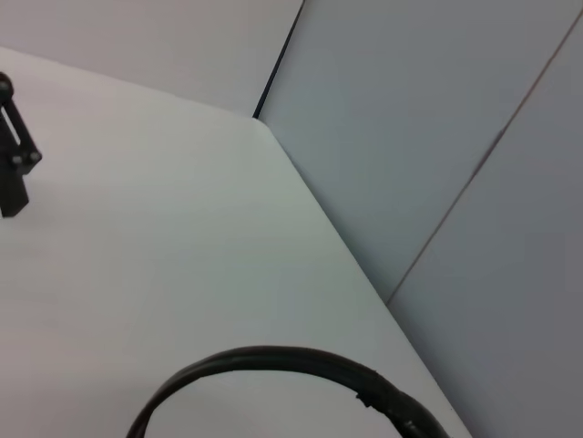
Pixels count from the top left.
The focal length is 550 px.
[request] I need to know if the surface at <404, 221> is closer than 400 mm to the camera.
[reply] no
[request] Work out how far the surface at <479, 90> is from the camera's viewpoint. In millimetres, please.
[reply] 505
[request] What's the distance to the surface at <116, 295> from the camera position (millimetres)?
[reply] 406
[request] How much extra depth does the surface at <430, 36> have over the surface at <365, 357> (millimetres)?
[reply] 85
